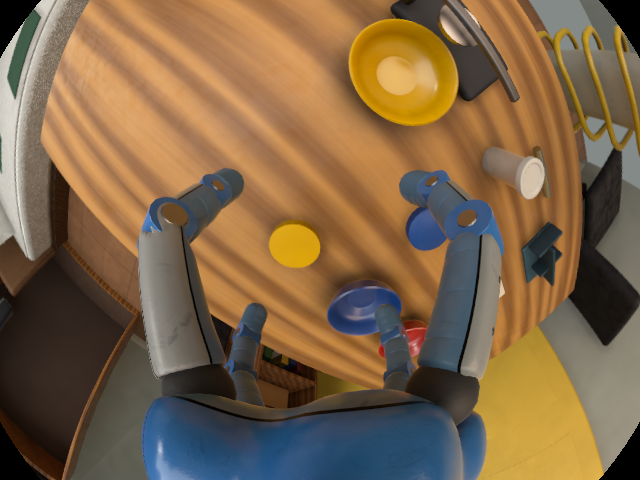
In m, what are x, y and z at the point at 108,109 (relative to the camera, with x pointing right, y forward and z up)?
(-0.306, 0.174, 0.189)

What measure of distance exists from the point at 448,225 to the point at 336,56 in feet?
0.707

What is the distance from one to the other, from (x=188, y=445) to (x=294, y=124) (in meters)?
0.248

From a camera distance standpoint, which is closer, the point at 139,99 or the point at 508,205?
the point at 139,99

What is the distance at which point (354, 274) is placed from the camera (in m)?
0.315

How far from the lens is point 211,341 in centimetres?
4.4

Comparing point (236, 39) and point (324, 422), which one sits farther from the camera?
point (236, 39)

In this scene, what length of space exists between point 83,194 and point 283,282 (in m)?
0.422

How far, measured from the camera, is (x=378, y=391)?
0.031 metres

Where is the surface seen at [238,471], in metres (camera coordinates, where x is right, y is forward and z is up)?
(-0.013, 0.019, -0.036)

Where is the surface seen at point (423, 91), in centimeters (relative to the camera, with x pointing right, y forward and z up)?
(10.9, 17.9, 15.6)

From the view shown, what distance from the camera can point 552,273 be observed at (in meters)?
0.258

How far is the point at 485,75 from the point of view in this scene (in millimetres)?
152

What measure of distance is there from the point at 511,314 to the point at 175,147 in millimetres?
762

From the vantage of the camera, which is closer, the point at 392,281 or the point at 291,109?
the point at 291,109

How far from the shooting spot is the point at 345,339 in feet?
1.316

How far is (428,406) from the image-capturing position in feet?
0.080

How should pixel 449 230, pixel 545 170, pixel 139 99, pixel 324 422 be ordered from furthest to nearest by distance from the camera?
pixel 545 170 → pixel 139 99 → pixel 449 230 → pixel 324 422

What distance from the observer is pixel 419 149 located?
8.78 inches

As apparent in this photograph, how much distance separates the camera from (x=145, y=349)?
1781 millimetres

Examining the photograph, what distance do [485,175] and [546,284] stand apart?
1.432ft

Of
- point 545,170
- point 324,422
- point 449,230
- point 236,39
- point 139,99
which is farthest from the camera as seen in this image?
point 545,170

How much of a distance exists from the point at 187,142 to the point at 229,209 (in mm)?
102
